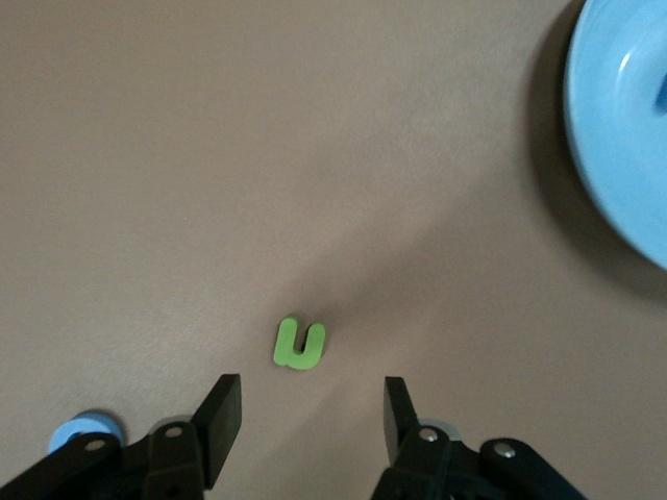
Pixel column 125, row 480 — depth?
Estimated at 105 mm.
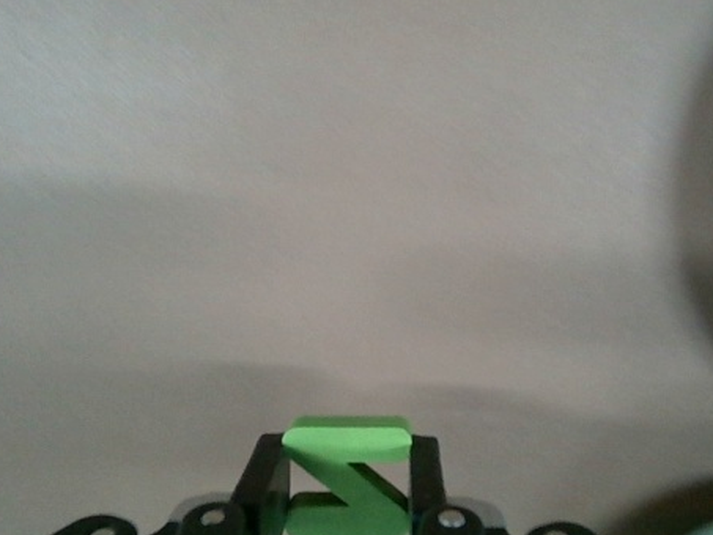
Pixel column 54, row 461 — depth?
Estimated at 229 mm.
